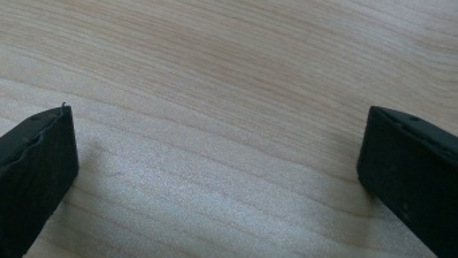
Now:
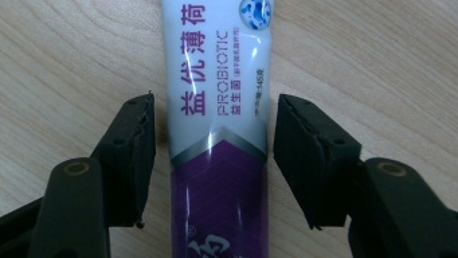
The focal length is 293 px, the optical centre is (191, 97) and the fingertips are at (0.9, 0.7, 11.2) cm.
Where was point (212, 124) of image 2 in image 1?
out of view
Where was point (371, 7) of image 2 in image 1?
[57, 13]
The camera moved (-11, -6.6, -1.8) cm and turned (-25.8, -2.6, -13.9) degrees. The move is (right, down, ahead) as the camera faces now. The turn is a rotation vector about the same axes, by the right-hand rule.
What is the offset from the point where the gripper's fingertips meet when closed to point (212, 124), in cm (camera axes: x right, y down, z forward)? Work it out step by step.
Same point in image 1: out of view, so can't triangulate
Depth ≈ 9.8 cm
Right of the camera = (x - centre x) × depth / focal length = (212 - 191) × 9.8 / 293 = 0.7 cm
Down from the camera = (y - centre y) × depth / focal length = (124 - 97) × 9.8 / 293 = 0.9 cm
Offset = (right, down, depth) - fingertips = (0.7, 0.9, 9.8) - (0.9, 0.7, 11.2) = (-0.2, 0.2, -1.4) cm
Between the fingers? yes
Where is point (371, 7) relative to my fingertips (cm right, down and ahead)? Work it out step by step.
Same point in image 1: (57, 13)
Lens distortion: small
Without the rotation = (57, 13) rotated by (25.8, 2.6, 13.9) degrees = (83, -202)
Disparity in x = 83 - 371 = -288 px
Pixels from centre = 83 - 191 = -108 px
Depth = (focal length × move right - pixels from centre × move ahead) / disparity = (293 × (-11) - (-108) × (-1.8)) / (-288) = (-3223 - 194.4) / (-288) = -3417.4 / (-288) = 11.9 cm
Right of the camera = (x - centre x) × depth / focal length = (371 - 191) × 11.9 / 293 = 7.3 cm
Down from the camera = (y - centre y) × depth / focal length = (7 - 97) × 11.9 / 293 = -3.7 cm
Offset = (right, down, depth) - fingertips = (7.3, -3.7, 11.9) - (0.9, 0.7, 11.2) = (6.4, -4.4, 0.7) cm
Between the fingers? no
